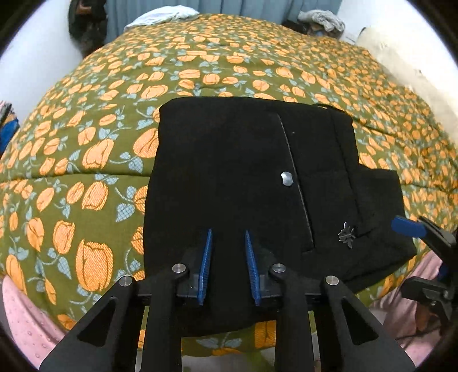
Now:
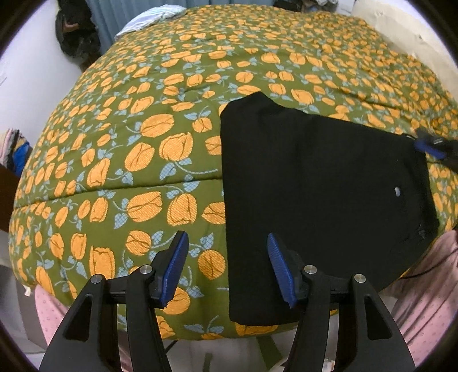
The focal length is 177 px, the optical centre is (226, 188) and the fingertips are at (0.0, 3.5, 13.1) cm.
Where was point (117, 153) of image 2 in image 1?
[124, 135]
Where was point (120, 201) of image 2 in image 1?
[124, 189]
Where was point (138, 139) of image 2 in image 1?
[150, 124]
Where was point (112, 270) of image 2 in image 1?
[108, 273]
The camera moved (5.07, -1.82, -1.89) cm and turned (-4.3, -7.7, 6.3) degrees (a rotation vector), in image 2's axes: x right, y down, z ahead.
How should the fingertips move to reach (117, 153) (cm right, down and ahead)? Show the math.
Same point in image 1: (124, 135)
Lens distortion: too large to triangulate
Depth ≈ 23.1 cm
Right of the camera ≈ -16.8 cm
Down from the camera ≈ -5.5 cm
Offset = (right, down, depth) - fingertips = (-16.8, -5.5, 23.1) - (0.0, 3.5, 13.1) = (-16.8, -9.0, 10.0) cm
Between the fingers? no
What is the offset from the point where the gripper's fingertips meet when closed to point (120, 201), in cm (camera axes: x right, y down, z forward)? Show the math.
Same point in image 1: (124, 189)
Lens distortion: too large to triangulate
Depth ≈ 19.6 cm
Right of the camera ≈ -13.6 cm
Down from the camera ≈ 1.6 cm
Offset = (right, down, depth) - fingertips = (-13.6, 1.6, 19.6) - (0.0, 3.5, 13.1) = (-13.6, -1.9, 6.5) cm
Between the fingers? no
